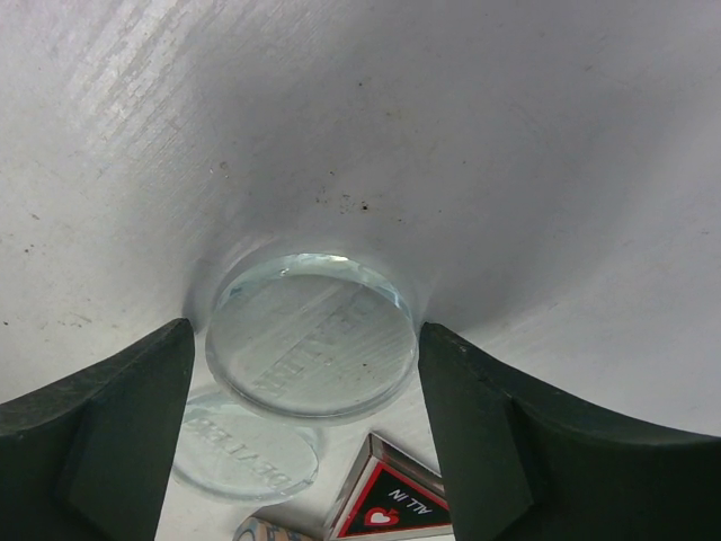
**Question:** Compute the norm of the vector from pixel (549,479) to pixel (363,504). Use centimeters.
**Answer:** About 14.0 centimeters.

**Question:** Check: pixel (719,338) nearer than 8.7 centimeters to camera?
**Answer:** no

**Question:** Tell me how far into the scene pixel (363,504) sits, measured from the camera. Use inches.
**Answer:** Roughly 7.6 inches from the viewpoint.

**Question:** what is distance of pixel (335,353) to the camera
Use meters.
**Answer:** I'd estimate 0.153 meters.

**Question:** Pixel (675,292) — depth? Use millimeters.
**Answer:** It's roughly 146 millimeters from the lens.

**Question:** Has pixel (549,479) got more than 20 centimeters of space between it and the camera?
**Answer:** no

